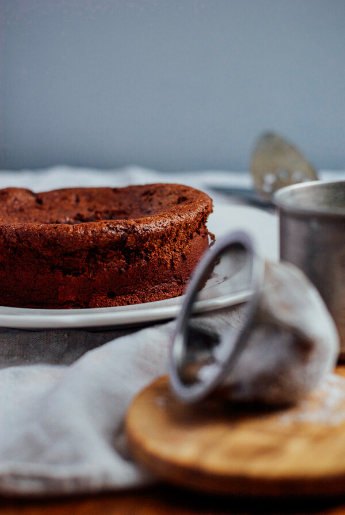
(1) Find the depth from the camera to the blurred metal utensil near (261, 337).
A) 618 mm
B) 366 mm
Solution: B)
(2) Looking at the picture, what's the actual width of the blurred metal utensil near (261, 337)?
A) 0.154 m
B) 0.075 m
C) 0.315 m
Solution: B)
